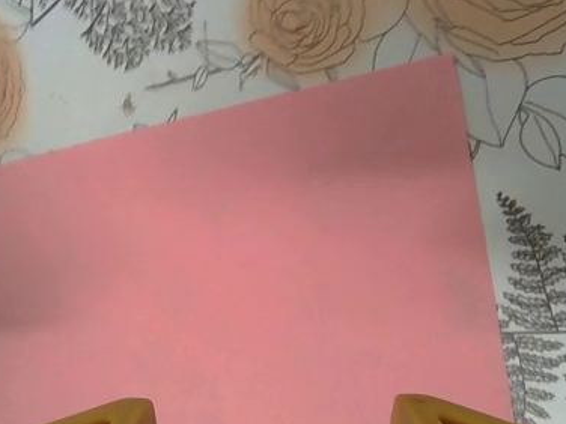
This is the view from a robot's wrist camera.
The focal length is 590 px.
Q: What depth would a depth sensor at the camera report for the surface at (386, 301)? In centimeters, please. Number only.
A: 13.1
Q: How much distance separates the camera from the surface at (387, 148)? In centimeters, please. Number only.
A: 12.4
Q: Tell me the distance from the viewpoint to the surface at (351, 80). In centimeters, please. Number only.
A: 12.4
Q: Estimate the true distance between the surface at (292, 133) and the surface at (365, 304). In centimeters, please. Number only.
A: 4.2
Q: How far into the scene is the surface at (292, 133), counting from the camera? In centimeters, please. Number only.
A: 13.2
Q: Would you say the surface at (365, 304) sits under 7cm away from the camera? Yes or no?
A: no
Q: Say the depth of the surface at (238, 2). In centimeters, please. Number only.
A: 13.1
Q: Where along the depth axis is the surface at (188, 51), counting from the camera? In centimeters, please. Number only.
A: 13.9
